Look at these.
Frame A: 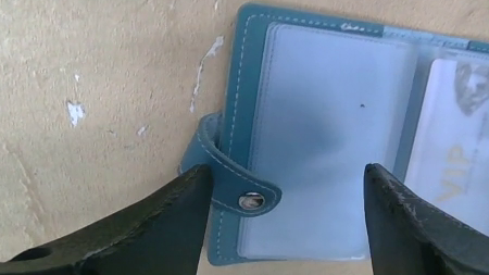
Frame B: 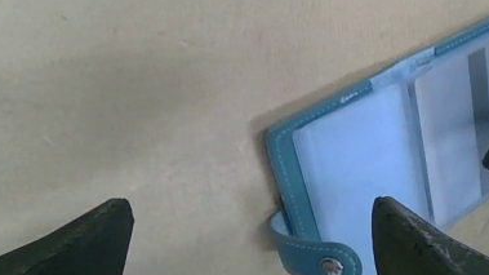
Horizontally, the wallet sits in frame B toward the right.
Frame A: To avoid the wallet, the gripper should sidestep left.
